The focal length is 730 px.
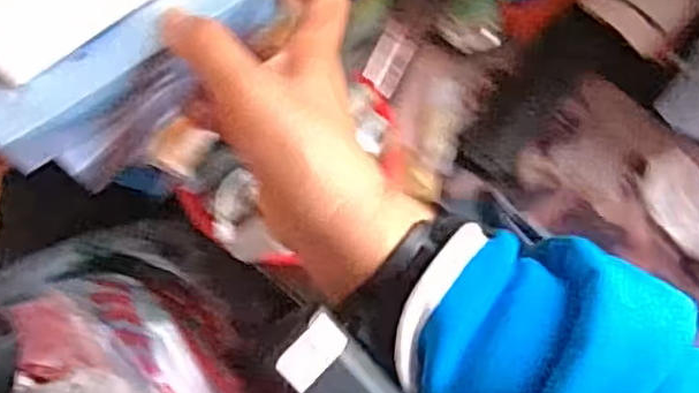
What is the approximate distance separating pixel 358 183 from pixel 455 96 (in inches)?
14.66

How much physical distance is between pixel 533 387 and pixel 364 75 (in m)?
0.41

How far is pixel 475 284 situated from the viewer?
267mm

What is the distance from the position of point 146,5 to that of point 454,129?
0.36m

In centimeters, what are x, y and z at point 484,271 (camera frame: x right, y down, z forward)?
(4.9, 2.7, 26.9)

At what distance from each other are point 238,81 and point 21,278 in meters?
0.43

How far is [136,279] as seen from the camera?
67.0 centimetres

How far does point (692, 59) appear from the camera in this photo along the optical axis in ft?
2.04

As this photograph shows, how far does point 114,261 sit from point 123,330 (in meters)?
0.11

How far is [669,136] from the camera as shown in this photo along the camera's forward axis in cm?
60.3

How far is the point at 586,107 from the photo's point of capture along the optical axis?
614mm

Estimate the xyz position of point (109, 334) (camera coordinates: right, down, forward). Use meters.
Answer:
(-0.182, 0.104, 0.554)

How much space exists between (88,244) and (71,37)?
0.40m

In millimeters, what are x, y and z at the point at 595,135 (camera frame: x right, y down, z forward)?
(204, -51, 609)

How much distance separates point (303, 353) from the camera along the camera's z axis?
0.869ft

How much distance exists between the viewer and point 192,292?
0.69 meters

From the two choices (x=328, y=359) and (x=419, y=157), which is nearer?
(x=328, y=359)

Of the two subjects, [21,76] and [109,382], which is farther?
[109,382]

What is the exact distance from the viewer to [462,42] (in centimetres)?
62.1

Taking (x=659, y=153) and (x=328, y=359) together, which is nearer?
(x=328, y=359)

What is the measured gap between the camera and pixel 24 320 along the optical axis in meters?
0.57
